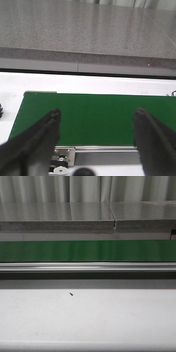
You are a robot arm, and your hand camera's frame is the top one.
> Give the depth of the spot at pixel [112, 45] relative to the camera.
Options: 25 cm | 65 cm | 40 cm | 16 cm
65 cm
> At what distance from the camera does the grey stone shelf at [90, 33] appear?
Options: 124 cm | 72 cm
72 cm
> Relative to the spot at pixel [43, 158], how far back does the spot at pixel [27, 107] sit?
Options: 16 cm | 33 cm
33 cm
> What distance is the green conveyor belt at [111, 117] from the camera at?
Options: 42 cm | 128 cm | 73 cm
42 cm
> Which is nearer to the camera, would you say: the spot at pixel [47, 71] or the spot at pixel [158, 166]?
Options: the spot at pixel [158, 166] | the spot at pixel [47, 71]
the spot at pixel [158, 166]
